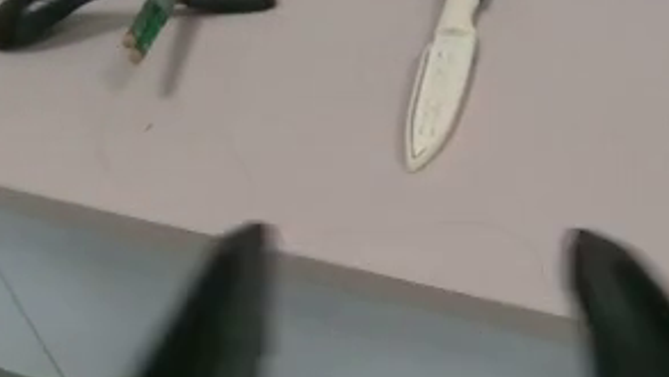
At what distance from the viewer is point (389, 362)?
379 mm

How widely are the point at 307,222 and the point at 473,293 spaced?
0.268 feet

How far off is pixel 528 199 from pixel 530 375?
8.6cm

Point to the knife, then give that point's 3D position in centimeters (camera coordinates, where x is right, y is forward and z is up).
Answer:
(446, 60), at (6.2, 41.3, 6.9)

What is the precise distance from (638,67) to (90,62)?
0.311 metres

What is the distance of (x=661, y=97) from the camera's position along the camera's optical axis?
40.9cm

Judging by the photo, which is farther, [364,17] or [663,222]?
[364,17]

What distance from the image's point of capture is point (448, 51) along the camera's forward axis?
1.375ft

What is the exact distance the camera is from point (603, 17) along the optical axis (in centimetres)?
47.1

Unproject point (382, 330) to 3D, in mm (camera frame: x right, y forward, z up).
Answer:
(24, 357, -69)

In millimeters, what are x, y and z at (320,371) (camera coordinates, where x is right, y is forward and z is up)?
(-8, 409, -103)

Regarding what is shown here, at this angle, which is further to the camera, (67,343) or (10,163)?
(67,343)

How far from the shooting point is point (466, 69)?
0.410 meters

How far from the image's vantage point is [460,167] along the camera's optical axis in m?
0.364

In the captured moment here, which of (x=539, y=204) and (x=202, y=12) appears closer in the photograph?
(x=539, y=204)

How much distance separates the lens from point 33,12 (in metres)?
0.429

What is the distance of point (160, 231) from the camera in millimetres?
338

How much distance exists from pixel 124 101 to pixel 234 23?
0.093 m
